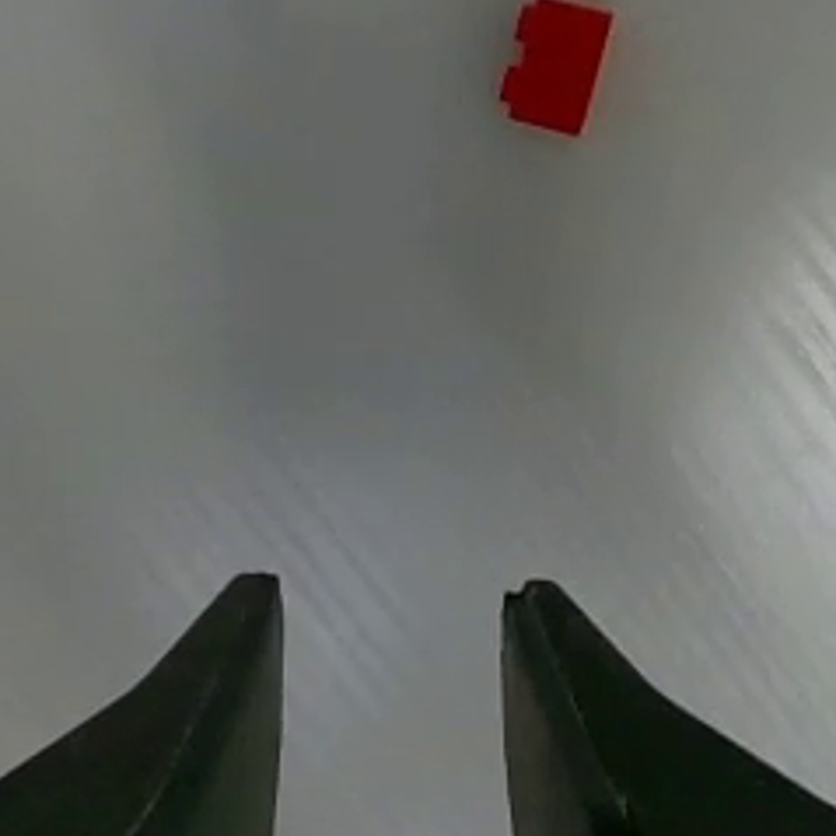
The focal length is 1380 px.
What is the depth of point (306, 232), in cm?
19.3
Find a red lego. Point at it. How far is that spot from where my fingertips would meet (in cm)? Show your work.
Where the fingertips would meet: at (391, 602), depth ≈ 14.9 cm
Red lego: at (557, 33), depth ≈ 17.6 cm
Ahead = object depth - fingertip depth = 17.6 - 14.9 = 2.7 cm
Right of the fingertips ≈ 2.1 cm
Down from the fingertips ≈ -6.9 cm
Total distance = sqrt(ahead^2 + right^2 + down^2) = sqrt(2.7^2 + 2.1^2 + (-6.9)^2) = 7.7 cm
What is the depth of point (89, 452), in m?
0.208
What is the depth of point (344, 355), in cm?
19.7
